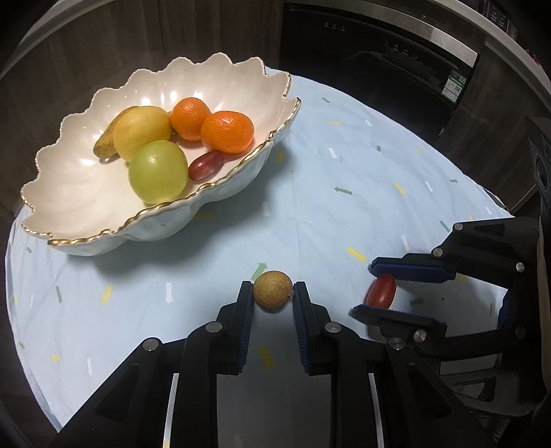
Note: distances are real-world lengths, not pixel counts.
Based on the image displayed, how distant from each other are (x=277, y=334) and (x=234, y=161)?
13.8cm

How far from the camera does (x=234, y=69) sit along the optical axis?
19.6 cm

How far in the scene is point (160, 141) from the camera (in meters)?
0.129

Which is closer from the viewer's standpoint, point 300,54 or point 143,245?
point 143,245

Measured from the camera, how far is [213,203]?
162mm

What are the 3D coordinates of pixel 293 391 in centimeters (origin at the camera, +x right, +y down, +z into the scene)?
(1.2, 9.3, 10.1)

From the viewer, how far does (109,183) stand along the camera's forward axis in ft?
0.533

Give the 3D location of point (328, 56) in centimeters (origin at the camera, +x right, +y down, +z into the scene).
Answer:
(17.3, -55.4, 46.8)

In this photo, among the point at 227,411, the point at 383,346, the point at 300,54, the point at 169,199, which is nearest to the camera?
the point at 383,346

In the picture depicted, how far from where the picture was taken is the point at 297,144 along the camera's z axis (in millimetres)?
201

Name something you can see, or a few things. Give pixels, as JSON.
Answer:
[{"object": "shell bowl", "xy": [86, 193]}]

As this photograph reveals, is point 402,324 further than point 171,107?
No

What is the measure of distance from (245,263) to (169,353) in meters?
0.083

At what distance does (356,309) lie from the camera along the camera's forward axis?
11.6cm

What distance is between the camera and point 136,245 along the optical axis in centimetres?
13.9

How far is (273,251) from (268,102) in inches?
5.55

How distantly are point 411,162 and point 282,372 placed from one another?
0.819 feet

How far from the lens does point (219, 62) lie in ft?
0.647
